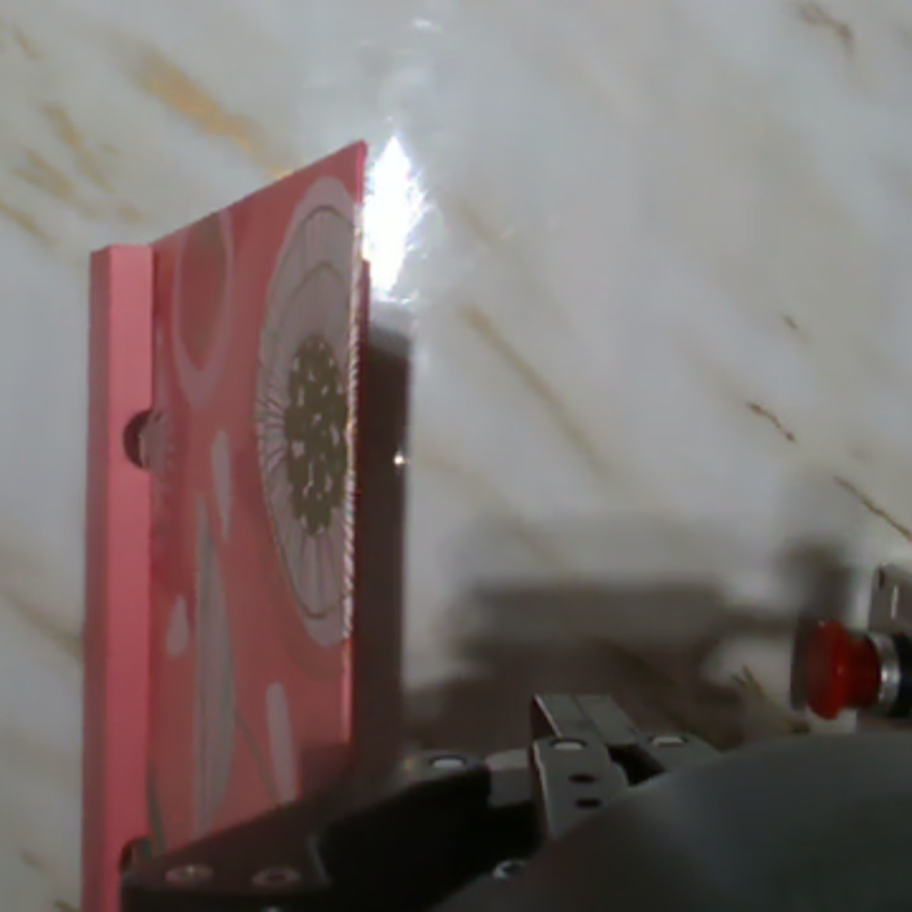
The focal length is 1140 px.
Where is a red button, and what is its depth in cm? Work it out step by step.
Position in the image: (839, 654)
Edge pixels: (840, 623), (845, 706)
Apparent span = sqrt((845 - 840)^2 + (706 - 623)^2) = 83 px
Physical span: about 2.8 cm
Depth = focal length * physical span / apparent span = 1140 * 2.8 / 83 = 38.5 cm
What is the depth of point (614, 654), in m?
0.44
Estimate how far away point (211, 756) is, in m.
0.34
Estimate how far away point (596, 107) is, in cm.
42.5
